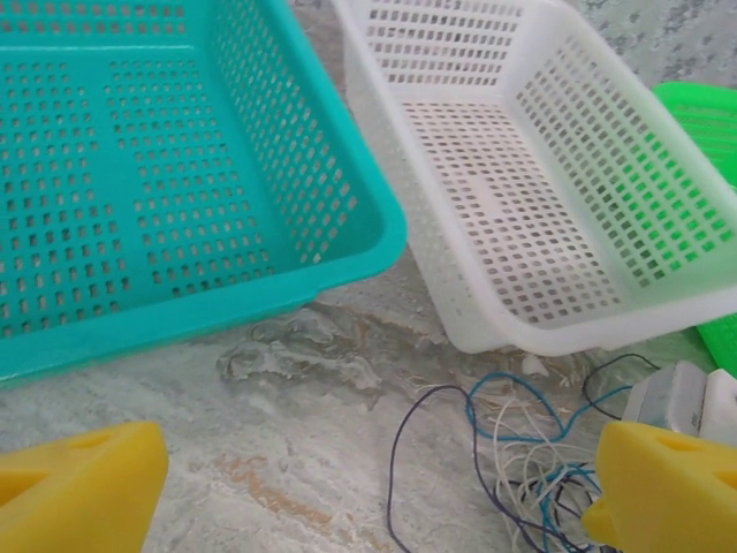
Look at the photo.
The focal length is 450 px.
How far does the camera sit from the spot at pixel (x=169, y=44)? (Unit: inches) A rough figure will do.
That's 16 inches.

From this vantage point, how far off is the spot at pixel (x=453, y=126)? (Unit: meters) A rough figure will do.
Maybe 0.46 meters.

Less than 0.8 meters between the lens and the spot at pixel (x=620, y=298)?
yes

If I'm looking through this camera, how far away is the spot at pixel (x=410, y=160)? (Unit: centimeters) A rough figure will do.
That's 26 centimeters.

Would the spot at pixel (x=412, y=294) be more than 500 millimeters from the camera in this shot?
no

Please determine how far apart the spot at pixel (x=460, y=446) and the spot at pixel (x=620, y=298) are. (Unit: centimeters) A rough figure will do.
I get 21 centimeters.

